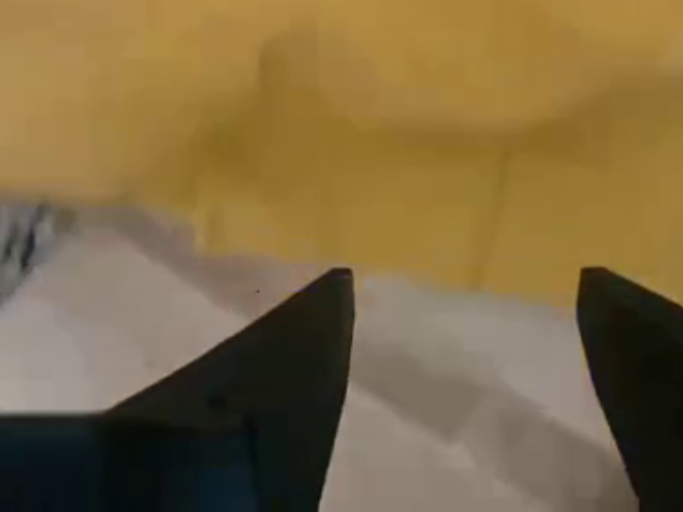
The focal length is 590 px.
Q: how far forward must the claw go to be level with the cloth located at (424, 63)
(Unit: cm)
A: 12.8 cm along the approach axis.
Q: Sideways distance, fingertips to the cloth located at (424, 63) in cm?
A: Best guess: 0.5 cm to the left.
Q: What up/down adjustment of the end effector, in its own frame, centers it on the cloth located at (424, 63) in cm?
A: Nudge it 2.2 cm up.
